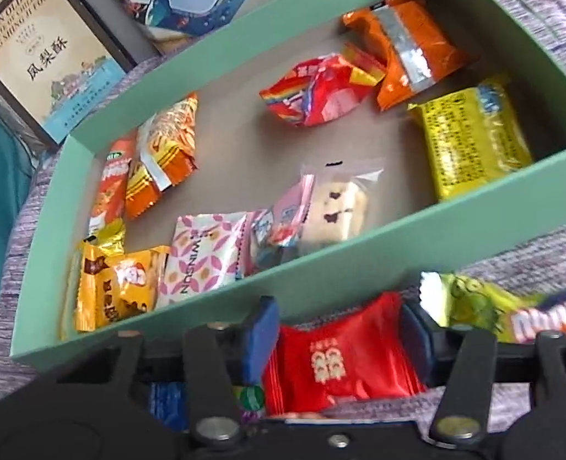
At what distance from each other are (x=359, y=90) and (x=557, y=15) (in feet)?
0.522

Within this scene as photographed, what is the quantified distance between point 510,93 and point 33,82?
1.825ft

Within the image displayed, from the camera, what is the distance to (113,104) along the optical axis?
14.08 inches

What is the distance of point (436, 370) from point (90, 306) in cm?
22.5

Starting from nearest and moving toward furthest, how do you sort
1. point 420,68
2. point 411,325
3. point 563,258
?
point 411,325 < point 563,258 < point 420,68

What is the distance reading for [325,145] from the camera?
0.843 feet

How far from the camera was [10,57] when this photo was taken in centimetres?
42.7

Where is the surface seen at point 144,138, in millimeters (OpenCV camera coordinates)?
(-109, -69, 299)

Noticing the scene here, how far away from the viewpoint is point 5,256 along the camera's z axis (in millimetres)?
486

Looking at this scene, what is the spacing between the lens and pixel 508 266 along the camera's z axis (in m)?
0.167

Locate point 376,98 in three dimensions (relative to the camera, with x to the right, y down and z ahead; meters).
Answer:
(0.060, -0.086, 0.254)

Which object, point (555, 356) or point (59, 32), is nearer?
point (555, 356)

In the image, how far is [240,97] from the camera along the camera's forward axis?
1.090ft

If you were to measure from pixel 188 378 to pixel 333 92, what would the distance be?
0.212 meters

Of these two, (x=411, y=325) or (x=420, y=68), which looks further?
(x=420, y=68)

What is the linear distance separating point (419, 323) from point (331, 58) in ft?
0.684

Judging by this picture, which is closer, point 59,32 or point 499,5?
point 499,5

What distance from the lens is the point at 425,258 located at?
0.165 m

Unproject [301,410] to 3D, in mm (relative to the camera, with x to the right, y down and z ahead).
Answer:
(7, 81, 171)

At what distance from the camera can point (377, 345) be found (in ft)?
0.555

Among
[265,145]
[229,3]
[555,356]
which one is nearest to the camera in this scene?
[555,356]

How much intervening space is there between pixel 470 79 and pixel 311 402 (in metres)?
0.204

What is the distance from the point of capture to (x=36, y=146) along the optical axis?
56.3cm
